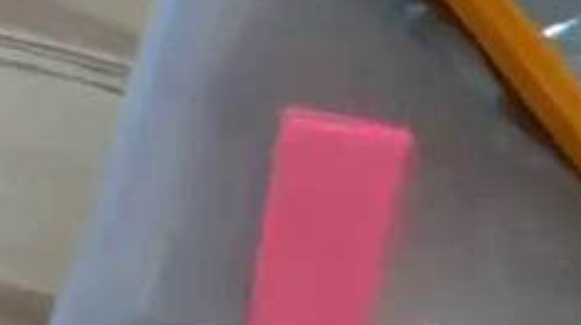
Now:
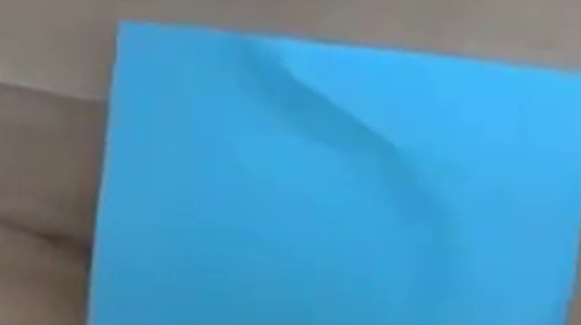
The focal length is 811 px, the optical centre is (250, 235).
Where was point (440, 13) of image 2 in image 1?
out of view
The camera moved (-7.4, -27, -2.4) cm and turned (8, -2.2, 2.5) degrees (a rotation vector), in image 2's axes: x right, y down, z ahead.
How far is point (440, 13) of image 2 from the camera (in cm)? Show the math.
In image 1: out of view, so can't triangulate
Depth by eye ≈ 12.8 cm
